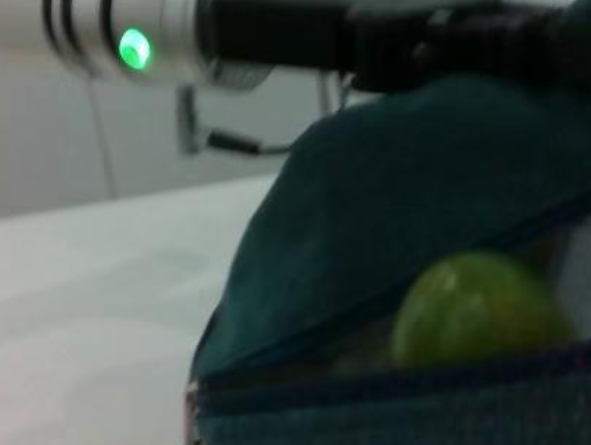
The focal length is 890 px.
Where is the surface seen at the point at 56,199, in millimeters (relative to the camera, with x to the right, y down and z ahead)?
(-379, -37, 1416)

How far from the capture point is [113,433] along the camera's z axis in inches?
16.24

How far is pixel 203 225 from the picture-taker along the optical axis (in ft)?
2.178

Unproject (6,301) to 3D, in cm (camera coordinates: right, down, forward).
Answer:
(-18.0, 4.9, 56.0)

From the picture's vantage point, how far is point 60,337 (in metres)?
0.509

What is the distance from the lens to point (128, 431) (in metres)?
0.414

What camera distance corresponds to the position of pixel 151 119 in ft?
4.493

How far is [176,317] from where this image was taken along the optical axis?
520 mm

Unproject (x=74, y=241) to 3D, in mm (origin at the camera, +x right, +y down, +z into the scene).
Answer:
(-161, 14, 650)

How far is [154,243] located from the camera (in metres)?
0.638

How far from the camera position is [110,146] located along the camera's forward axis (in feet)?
4.547

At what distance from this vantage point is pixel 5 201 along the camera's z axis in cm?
140.8
